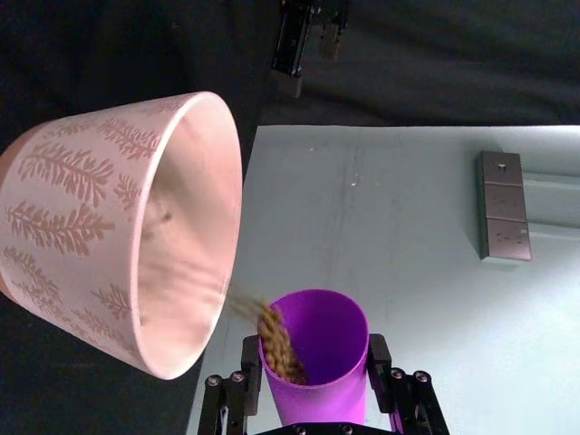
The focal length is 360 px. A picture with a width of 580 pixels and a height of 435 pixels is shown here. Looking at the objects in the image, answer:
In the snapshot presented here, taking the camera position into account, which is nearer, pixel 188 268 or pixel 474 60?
pixel 188 268

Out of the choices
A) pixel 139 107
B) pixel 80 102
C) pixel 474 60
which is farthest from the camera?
pixel 474 60

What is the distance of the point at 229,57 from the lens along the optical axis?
16.24 inches

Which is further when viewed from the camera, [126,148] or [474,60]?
[474,60]

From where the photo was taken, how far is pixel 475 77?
80.4 cm

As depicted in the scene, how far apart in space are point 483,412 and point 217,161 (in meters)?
0.72

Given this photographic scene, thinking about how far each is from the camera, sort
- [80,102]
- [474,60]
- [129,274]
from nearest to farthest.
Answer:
[129,274] < [80,102] < [474,60]

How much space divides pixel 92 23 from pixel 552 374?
88.4 cm

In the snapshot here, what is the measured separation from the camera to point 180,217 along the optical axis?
23.5cm

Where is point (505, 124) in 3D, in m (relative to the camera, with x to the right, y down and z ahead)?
(0.518, -0.225, 0.849)

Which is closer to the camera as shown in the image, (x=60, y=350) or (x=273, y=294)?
(x=60, y=350)

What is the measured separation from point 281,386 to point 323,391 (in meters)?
0.02

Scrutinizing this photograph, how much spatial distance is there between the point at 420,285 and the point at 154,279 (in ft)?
2.17

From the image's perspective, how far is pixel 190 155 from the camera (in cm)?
21.4

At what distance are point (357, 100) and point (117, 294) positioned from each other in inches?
32.03

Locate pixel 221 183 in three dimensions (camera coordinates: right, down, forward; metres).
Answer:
(-0.043, -0.022, 0.229)

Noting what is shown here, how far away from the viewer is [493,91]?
2.669ft

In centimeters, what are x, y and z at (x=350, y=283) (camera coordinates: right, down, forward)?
(13.2, 14.1, 77.3)

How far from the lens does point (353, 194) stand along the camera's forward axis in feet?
2.81

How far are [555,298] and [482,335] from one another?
0.18 m

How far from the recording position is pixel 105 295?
0.12m

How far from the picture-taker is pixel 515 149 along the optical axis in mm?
883

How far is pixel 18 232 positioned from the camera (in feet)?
0.43
